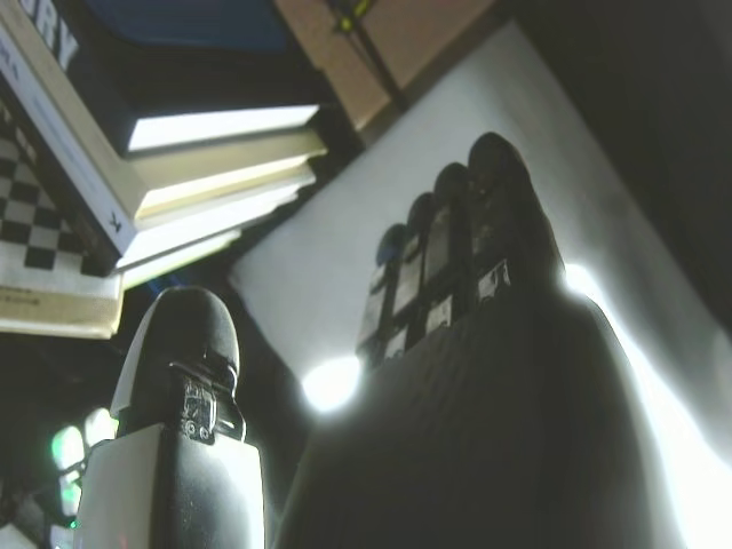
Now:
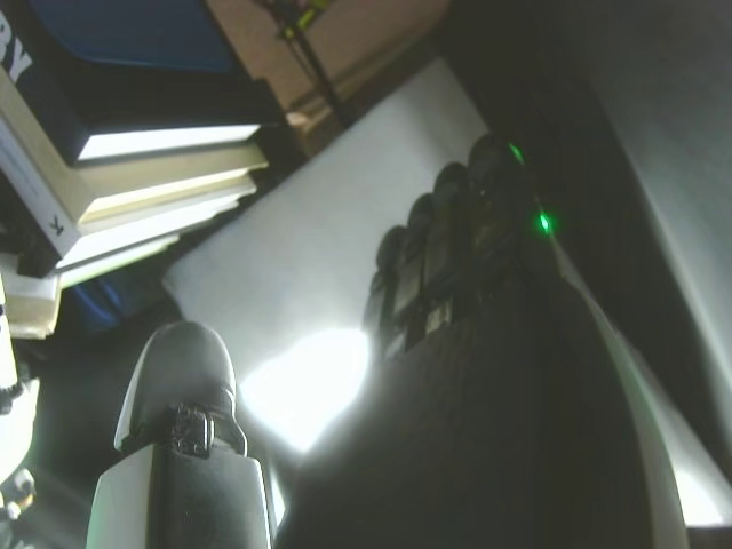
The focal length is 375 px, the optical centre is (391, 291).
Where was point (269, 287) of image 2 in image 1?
[329, 282]
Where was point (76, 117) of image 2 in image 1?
[122, 101]
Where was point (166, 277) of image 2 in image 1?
[232, 274]
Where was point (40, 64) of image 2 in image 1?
[87, 48]
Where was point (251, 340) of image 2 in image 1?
[312, 336]
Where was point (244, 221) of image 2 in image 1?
[304, 214]
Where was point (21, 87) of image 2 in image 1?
[70, 75]
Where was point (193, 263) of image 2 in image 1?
[257, 259]
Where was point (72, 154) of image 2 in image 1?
[122, 144]
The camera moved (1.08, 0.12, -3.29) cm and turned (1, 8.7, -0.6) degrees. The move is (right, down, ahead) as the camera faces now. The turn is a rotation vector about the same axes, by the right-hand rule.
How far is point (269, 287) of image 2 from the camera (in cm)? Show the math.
Same point in image 1: (329, 282)
Lens distortion: small
Without the rotation = (329, 282) rotated by (-1, -8.7, 0.6) degrees = (269, 287)
Disparity in x = 269 - 269 = 0 px, too small to triangulate
Estimated depth ≈ 53.7 cm
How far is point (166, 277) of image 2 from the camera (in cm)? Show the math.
Same point in image 1: (232, 274)
Lens distortion: small
Without the rotation = (232, 274) rotated by (-1, -8.7, 0.6) degrees = (160, 277)
Disparity in x = 160 - 166 = -6 px, too small to triangulate
Estimated depth ≈ 61.3 cm
